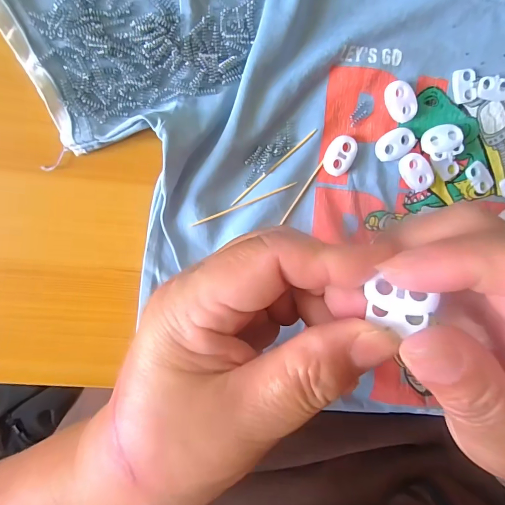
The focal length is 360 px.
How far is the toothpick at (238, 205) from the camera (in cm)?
19.3
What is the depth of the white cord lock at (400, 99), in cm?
19.3
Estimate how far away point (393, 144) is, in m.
0.194
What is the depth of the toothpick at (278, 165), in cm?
19.5
